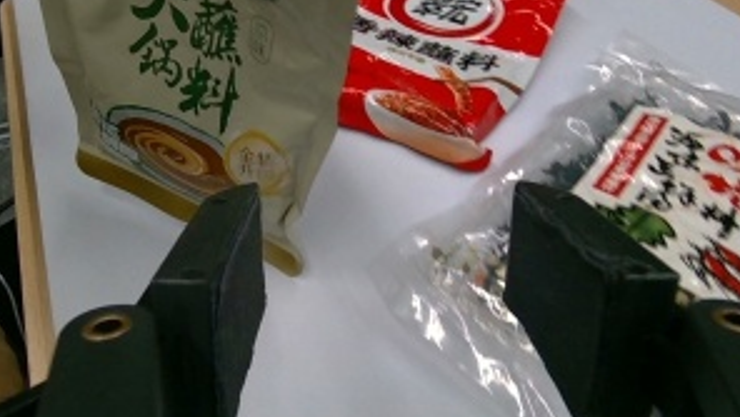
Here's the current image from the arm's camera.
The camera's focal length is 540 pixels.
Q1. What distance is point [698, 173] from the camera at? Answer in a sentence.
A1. Point [698, 173] sits about 11.1 in away.

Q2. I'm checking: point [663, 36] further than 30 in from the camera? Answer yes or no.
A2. No

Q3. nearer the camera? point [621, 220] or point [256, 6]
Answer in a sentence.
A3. That would be point [256, 6].

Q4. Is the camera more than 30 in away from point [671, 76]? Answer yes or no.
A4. No

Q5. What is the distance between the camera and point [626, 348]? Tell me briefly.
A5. About 2.9 in.

